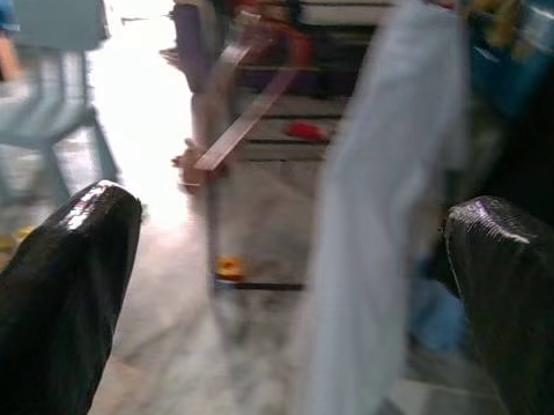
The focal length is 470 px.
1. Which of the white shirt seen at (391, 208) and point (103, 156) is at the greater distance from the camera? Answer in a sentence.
Between the white shirt seen at (391, 208) and point (103, 156), the more distant from the lens is point (103, 156).
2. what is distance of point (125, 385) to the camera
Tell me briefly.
The depth of point (125, 385) is 0.904 metres.
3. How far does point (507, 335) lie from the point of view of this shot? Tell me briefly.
From the lens, point (507, 335) is about 0.080 metres away.
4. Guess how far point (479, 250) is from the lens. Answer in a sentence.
From where the picture was taken, point (479, 250) is about 0.090 metres away.
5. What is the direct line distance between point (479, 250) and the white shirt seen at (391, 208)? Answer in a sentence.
The distance separating point (479, 250) and the white shirt seen at (391, 208) is roughly 0.519 metres.
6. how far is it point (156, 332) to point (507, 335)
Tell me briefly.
The estimated distance from point (507, 335) to point (156, 332) is 1.003 metres.
